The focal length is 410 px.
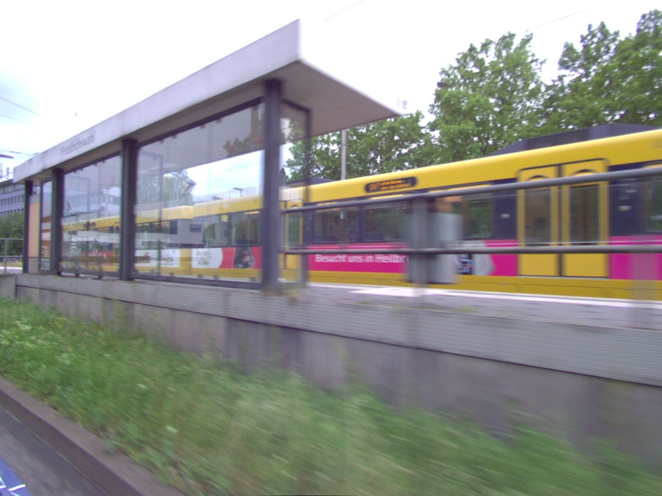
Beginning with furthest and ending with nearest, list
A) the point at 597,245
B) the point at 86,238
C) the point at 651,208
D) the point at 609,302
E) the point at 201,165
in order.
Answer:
the point at 86,238 > the point at 201,165 > the point at 651,208 > the point at 609,302 > the point at 597,245

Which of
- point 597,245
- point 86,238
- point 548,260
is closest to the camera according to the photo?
point 597,245

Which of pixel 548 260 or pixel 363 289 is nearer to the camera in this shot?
pixel 363 289

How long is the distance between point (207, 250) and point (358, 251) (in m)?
12.2

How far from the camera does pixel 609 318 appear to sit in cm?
273

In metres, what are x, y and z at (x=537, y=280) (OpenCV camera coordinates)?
(3.86, 0.60, 7.93)

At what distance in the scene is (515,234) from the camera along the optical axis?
26.9 ft

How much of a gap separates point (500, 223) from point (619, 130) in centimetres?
245

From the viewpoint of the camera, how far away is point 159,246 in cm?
721

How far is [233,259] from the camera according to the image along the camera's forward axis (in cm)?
1388

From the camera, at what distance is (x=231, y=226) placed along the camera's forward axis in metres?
17.0

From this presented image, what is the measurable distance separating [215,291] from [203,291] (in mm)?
138

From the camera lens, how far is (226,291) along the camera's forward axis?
489cm

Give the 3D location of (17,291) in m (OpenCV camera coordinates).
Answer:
(-8.10, 1.09, 10.29)

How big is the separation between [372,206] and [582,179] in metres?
1.55

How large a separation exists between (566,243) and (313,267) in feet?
29.9

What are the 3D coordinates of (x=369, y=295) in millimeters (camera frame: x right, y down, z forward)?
(410, 504, 4489)

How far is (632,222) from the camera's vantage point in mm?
7075

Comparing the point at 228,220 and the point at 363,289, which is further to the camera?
the point at 228,220

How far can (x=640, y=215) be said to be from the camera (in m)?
6.97

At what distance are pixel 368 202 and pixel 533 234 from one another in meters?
1.36

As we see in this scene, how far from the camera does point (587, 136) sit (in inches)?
316

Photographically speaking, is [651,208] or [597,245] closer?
[597,245]
